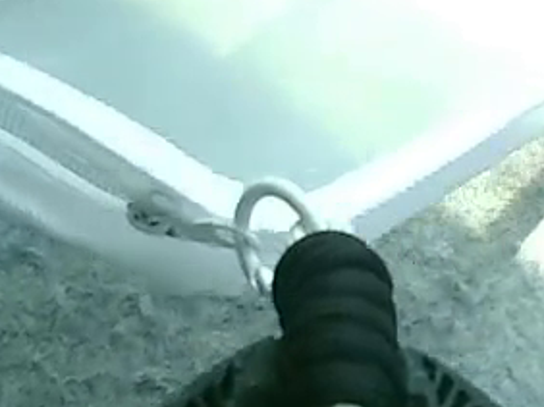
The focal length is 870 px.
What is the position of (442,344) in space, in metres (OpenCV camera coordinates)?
(0.050, 0.042, 0.252)

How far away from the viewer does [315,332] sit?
0.118m

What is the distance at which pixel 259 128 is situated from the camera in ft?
0.815

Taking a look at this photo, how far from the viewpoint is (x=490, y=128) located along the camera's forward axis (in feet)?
0.845

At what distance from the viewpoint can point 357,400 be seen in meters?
0.113

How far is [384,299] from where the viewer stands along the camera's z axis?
0.124 meters

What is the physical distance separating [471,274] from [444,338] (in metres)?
0.025

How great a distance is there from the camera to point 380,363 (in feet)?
0.382

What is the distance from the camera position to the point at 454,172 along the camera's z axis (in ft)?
0.818

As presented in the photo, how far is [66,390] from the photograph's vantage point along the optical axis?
0.790 ft

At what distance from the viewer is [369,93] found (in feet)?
0.868

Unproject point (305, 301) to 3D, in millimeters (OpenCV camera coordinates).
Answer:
(5, 14, 125)

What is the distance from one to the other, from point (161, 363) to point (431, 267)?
8.6 centimetres

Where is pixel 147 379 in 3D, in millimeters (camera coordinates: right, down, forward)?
(-33, 48, 243)
